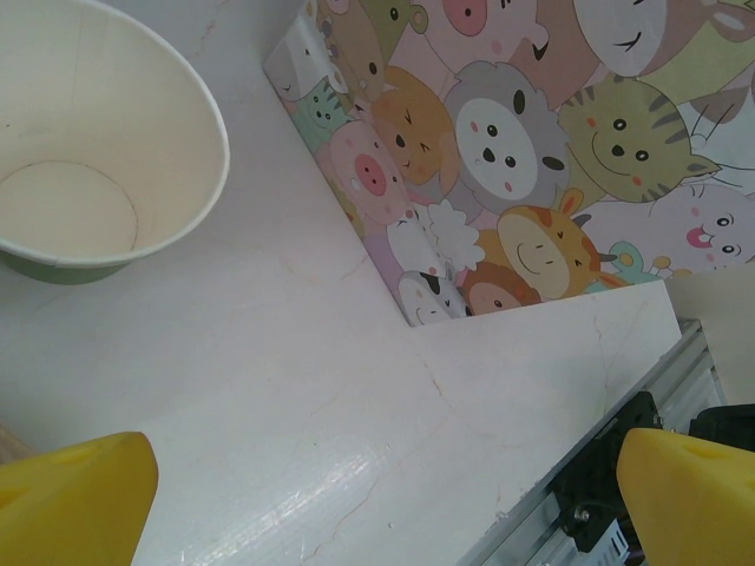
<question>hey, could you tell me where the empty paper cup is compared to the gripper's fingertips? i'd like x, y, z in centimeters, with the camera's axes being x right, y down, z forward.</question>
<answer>(-15.0, -8.8, 13.7)</answer>
